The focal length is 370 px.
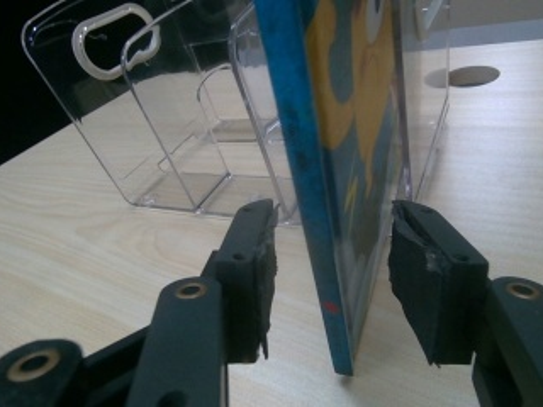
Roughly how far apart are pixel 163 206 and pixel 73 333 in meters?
0.112

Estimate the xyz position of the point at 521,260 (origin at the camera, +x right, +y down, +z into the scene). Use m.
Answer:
(0.123, 0.028, 0.171)

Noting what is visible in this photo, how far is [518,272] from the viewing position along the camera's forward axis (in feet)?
0.549

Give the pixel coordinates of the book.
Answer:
(340, 170)

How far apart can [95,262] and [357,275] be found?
0.218 m

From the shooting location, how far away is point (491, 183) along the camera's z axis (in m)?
0.217

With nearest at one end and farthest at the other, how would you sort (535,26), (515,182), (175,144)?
(515,182) → (175,144) → (535,26)

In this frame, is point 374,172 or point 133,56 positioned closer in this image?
point 374,172

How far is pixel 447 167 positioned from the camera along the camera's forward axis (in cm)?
24.1

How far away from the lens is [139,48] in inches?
9.35

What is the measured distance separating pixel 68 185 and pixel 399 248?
390 millimetres

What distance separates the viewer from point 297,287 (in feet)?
0.662

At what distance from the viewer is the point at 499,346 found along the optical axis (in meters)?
0.063

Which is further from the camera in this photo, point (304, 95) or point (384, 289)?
point (384, 289)

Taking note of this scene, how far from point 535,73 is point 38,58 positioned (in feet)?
1.252

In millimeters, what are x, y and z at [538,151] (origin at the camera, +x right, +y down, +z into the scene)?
(174, -34, 225)

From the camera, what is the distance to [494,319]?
0.063 meters

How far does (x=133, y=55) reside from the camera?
0.230 meters
